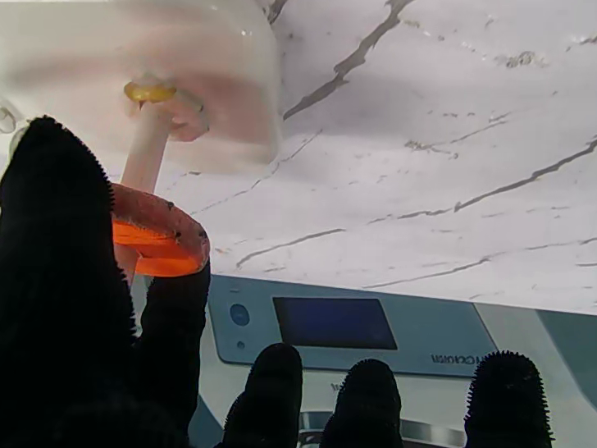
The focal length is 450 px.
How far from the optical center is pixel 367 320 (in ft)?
1.751

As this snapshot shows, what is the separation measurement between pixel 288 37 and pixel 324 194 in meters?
0.091

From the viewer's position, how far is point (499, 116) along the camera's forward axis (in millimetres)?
141

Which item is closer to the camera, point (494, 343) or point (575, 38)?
point (575, 38)

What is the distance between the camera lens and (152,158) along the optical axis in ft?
0.457

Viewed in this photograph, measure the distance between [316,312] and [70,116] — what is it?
17.00 inches

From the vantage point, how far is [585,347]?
480 mm

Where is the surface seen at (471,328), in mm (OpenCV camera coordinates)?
(185, 114, 511)

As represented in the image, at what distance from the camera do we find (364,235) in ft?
0.792

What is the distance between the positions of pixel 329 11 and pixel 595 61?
0.065 m

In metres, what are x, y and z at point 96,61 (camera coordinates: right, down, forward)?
(-0.059, -0.047, 0.124)

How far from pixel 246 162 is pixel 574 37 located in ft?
0.365

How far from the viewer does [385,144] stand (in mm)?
161

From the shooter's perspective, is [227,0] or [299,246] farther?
[299,246]

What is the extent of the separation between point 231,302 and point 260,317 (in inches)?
1.66

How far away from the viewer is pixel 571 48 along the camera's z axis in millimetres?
115

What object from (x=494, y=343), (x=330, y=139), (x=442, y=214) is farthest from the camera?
(x=494, y=343)

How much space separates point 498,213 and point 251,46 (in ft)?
0.431

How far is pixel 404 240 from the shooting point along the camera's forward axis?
239mm

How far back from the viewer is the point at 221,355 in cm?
52.7

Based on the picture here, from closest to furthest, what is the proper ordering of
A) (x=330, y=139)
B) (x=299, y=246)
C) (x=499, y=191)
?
(x=330, y=139) < (x=499, y=191) < (x=299, y=246)

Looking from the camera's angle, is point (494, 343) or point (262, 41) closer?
point (262, 41)

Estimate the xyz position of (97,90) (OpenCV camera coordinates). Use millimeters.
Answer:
(-64, -43, 138)
